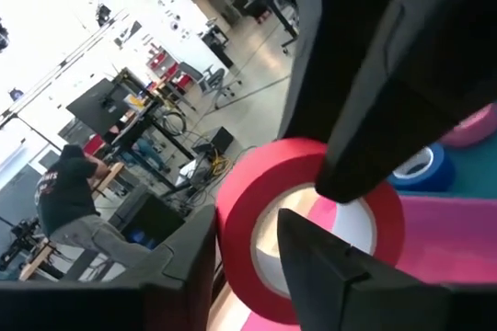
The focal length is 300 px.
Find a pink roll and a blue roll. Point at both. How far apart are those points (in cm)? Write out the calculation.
Pink roll: pixel (480, 124), depth ≈ 28.7 cm
Blue roll: pixel (425, 174), depth ≈ 28.8 cm
Difference across the image ≈ 7.2 cm
Depth difference = 28.8 − 28.7 = 0.1 cm
Distance = √(difference across the image² + depth difference²) = √(7.2² + 0.1²) = 7.2 cm
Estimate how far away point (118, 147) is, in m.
3.04
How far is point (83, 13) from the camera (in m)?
4.09
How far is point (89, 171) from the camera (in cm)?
230.1
